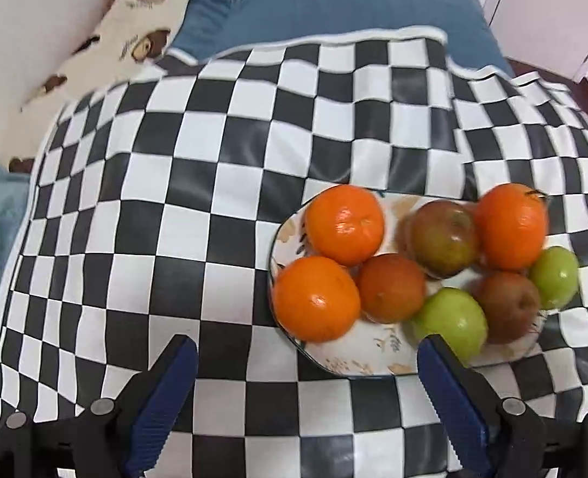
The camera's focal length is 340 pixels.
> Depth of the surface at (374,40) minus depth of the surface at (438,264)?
Roughly 0.064 meters farther from the camera.
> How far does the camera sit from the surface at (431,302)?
0.223 meters, roughly.
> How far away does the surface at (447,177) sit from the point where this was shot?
Around 0.282 meters.
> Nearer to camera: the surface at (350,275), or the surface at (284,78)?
The nearer one is the surface at (350,275).
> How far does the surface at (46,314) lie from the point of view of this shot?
The camera is 0.255 meters from the surface at (46,314).
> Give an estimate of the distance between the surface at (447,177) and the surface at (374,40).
I get 0.168 meters.
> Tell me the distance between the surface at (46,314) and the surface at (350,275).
Roughly 0.291 meters in a straight line.
